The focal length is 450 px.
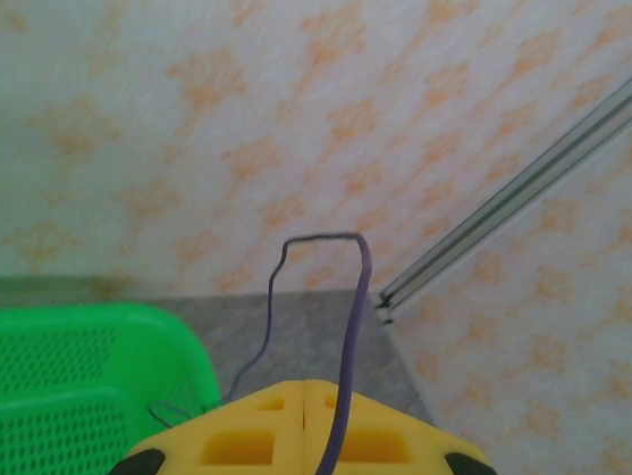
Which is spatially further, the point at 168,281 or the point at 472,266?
the point at 472,266

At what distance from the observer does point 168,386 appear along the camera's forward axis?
0.39 m

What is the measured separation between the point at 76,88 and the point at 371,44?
0.687 feet

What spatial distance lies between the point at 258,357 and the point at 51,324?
0.25 m

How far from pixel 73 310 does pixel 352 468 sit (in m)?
0.34

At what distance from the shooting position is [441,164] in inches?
20.63

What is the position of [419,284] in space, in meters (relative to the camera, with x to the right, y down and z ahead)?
(0.171, 0.078, 0.750)

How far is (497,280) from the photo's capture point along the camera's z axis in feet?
2.21

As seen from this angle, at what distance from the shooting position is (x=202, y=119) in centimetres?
33.0

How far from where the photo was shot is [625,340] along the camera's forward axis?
1.818 feet

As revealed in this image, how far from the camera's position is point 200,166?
0.37 meters

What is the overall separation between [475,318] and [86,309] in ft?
1.83

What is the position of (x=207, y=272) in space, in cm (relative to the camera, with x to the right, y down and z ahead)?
(-12.5, 4.0, 50.6)

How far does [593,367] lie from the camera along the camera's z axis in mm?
577

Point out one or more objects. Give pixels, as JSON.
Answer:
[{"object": "thin dark-purple wire", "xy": [347, 340]}]

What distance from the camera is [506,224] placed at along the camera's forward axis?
657mm

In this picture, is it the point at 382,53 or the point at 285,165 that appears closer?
the point at 382,53

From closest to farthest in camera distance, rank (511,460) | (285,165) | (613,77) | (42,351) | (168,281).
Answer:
1. (42,351)
2. (285,165)
3. (168,281)
4. (613,77)
5. (511,460)
